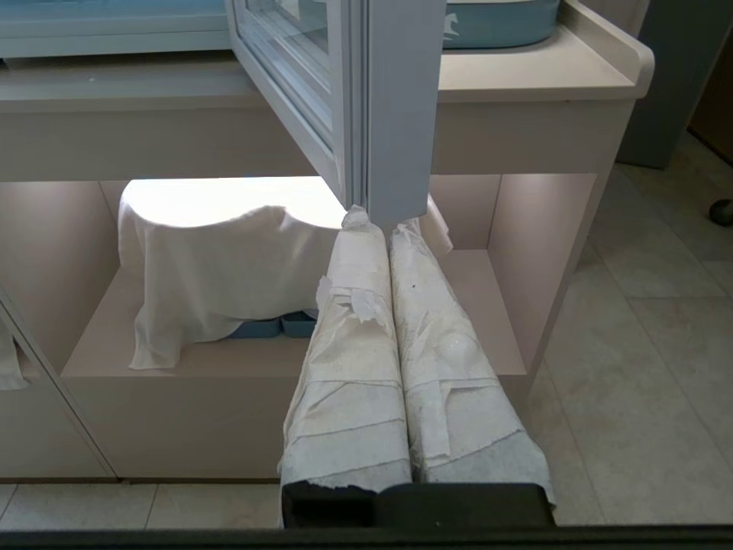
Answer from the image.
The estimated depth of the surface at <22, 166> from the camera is 57.5 centimeters.
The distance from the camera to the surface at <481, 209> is 107.2 centimeters.
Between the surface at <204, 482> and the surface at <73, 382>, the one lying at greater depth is the surface at <204, 482>.
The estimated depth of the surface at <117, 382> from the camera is 86.2 centimeters.
